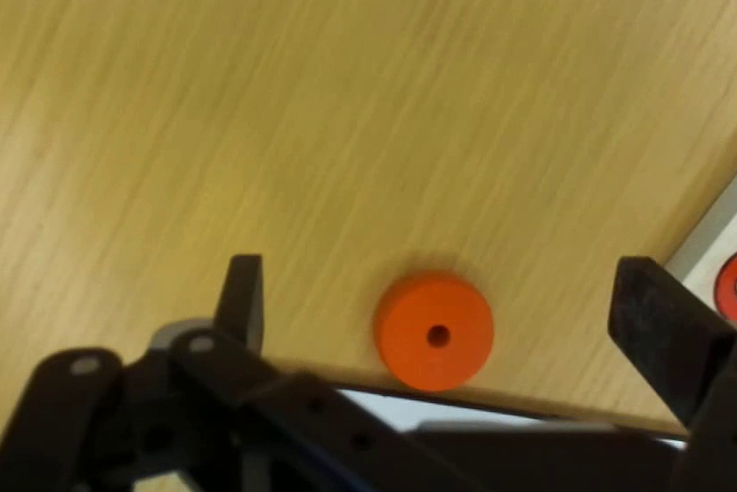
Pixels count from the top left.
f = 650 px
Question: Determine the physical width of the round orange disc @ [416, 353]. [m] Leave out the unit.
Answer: 0.037

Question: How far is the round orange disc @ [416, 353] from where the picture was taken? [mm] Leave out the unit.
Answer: 200

